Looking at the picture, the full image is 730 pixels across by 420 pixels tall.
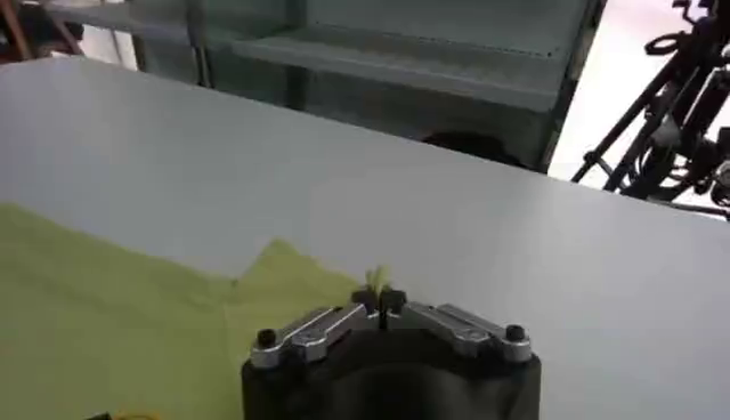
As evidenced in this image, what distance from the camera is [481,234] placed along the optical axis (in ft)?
0.930

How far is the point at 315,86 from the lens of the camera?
1430 mm

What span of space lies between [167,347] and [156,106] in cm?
38.3

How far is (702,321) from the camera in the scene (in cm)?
22.4

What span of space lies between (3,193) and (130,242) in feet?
0.463

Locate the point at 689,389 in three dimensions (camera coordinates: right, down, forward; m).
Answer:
(0.159, 0.086, 0.187)

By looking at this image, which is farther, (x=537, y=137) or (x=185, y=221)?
(x=537, y=137)

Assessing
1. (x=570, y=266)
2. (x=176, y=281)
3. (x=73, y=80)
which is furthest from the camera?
(x=73, y=80)

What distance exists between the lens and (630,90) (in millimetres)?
1067

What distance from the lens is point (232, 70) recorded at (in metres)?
1.168

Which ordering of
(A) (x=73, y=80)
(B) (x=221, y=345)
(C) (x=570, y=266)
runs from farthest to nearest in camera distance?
1. (A) (x=73, y=80)
2. (C) (x=570, y=266)
3. (B) (x=221, y=345)

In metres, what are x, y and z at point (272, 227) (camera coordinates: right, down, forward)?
(-0.072, 0.008, 0.279)

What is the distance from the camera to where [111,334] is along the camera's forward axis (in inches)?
7.74

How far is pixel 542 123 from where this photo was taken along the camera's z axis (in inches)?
44.38

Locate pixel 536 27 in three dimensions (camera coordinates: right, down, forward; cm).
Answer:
(46.9, -53.0, 105.2)

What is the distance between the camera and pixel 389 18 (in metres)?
1.222

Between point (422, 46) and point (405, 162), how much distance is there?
0.890 m

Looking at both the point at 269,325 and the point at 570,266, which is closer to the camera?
the point at 269,325

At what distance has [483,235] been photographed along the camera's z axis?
282 millimetres

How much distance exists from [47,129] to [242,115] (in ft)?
0.667

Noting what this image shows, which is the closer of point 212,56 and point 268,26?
point 212,56

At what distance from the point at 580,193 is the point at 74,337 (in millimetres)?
385

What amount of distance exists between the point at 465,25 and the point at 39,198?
1.147m
